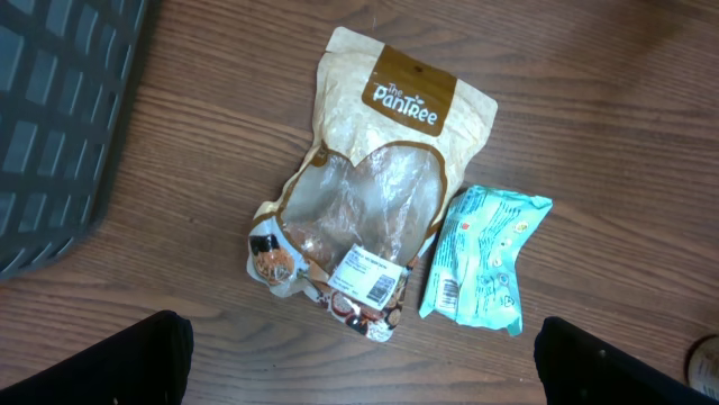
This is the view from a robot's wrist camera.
How far and in which direction is the teal packet from the gripper's fingertips? Give it as x, y, z in mm using camera axes x right, y down, z forward.
Answer: 107, -23, 190
